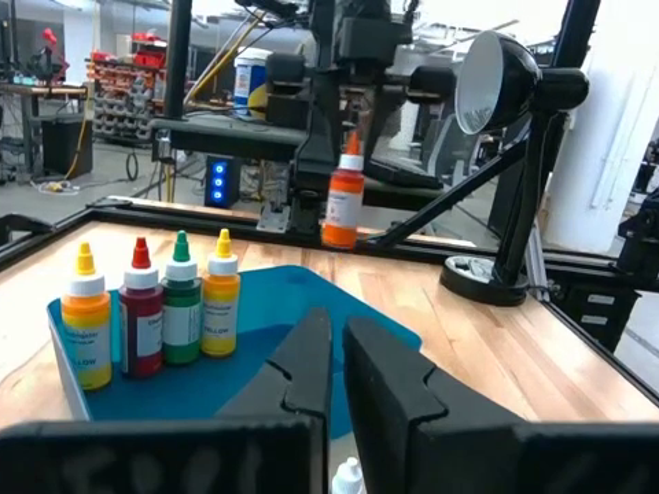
Between point (81, 299) and point (569, 36), the nearer to the camera turns out to be point (81, 299).
From where the picture was taken, point (379, 347) is about eight centimetres away.
The distance from the camera to point (626, 162) comes out to three hundred fifty-seven centimetres.
As the crow flies, point (74, 335) to point (626, 162) is four hundred fifteen centimetres.
Looking through the camera, point (501, 288) is about sixty-eight centimetres away.
